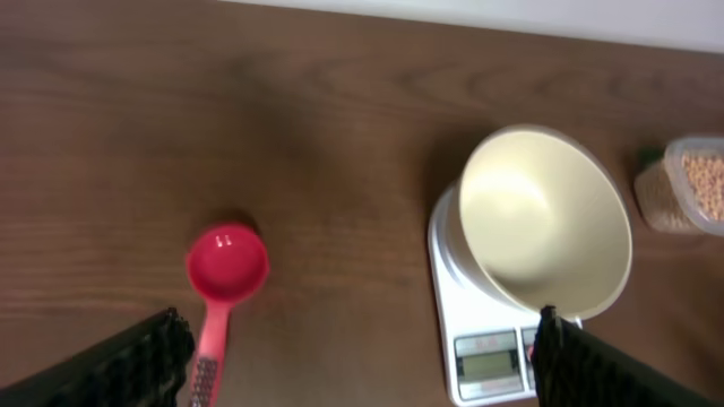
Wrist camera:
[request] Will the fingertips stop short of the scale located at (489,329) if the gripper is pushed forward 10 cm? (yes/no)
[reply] Yes
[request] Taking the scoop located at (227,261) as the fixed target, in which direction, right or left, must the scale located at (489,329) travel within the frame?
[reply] Left
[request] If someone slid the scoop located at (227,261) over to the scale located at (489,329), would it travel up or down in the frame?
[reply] Down
